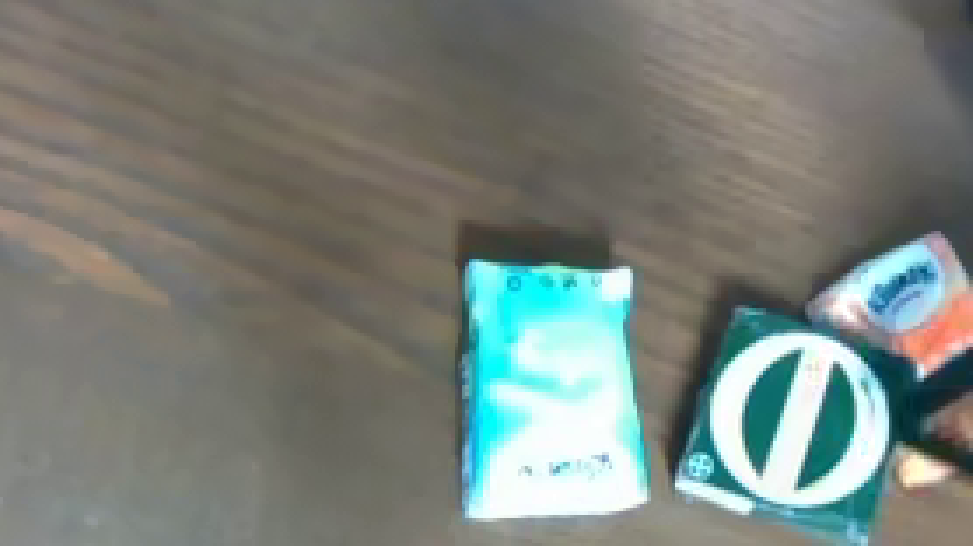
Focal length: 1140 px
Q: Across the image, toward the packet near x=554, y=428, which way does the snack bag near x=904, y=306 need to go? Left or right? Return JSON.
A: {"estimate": "left"}
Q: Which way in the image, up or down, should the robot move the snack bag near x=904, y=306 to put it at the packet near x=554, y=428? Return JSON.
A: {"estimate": "down"}
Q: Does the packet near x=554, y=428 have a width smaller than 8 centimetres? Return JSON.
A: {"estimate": true}
